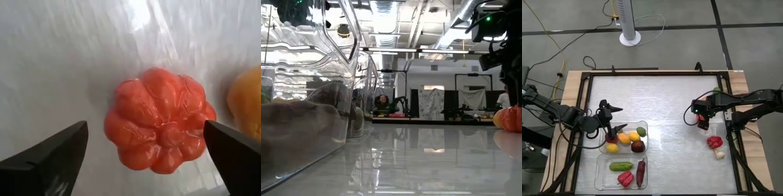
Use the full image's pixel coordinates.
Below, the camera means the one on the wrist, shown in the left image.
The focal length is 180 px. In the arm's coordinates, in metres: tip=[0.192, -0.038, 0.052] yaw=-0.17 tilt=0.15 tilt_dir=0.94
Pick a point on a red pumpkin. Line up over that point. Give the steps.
Red pumpkin: pixel (157, 120)
Going straight down, the gripper lands at: (143, 123)
Offset right in the picture ≈ 0.010 m
Offset up in the picture ≈ 0.002 m
Picture right, in the arm's axes = (cos(yaw), sin(yaw)) = (cos(-0.17), sin(-0.17)) = (0.986, -0.169)
Picture up, in the arm's axes = (-sin(yaw), cos(yaw)) = (0.169, 0.986)
Move = offset right × picture right + offset up × picture up = 0.010 × (0.986, -0.169) + 0.002 × (0.169, 0.986) = (0.010, 0.000) m
Target = tip + move = (0.192, -0.038) + (0.010, 0.000) = (0.202, -0.038) m
Length of the move = √(0.010² + 0.000²) = 0.010 m
Lined up to begin with (within 0.02 m)? 0.010 < 0.02, so yes
